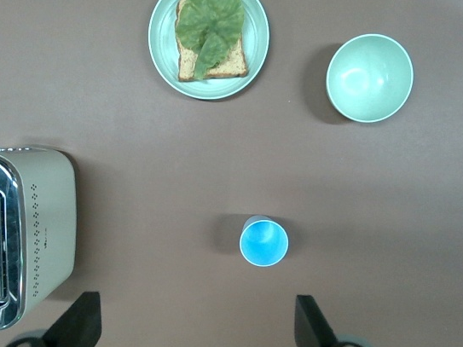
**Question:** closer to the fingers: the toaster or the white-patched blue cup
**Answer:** The toaster

